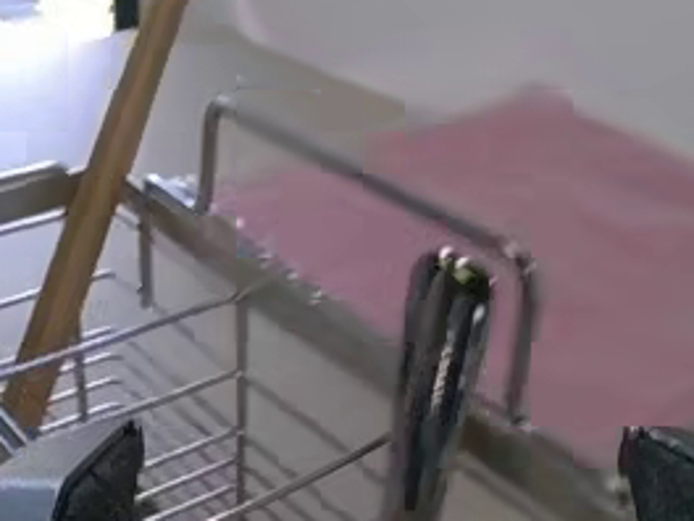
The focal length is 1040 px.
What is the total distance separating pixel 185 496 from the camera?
381 millimetres

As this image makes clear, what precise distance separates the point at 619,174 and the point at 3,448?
524 mm

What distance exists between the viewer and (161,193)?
0.317 m

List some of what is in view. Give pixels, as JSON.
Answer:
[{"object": "spoon", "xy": [411, 517]}]

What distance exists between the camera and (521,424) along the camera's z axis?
0.194m

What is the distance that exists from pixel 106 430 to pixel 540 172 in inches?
22.93

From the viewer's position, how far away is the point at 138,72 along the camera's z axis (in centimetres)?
29.7

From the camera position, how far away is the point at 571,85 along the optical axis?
28.45 inches

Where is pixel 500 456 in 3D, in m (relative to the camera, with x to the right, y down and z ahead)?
(0.028, 0.036, 0.193)

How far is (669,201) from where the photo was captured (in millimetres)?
625

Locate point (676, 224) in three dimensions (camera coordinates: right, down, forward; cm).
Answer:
(18.0, -1.8, 60.2)

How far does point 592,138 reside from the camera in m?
0.704

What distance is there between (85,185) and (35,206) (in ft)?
0.051

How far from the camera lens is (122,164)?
297 millimetres
